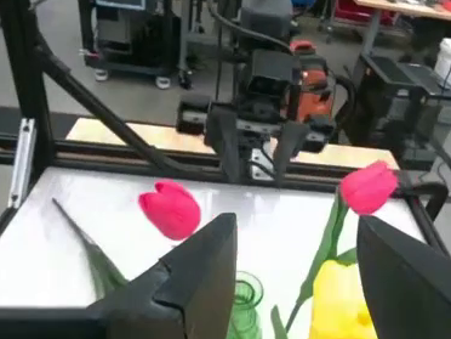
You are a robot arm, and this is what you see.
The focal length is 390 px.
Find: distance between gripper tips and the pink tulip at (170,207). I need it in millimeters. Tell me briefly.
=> I estimate 174 mm.
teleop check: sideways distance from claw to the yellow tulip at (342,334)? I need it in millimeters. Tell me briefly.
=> I'd say 31 mm to the right.
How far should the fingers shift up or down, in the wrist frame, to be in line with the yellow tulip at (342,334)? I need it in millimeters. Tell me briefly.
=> A correction of 102 mm down.
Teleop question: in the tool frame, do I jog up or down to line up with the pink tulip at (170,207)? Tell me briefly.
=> Shift down.
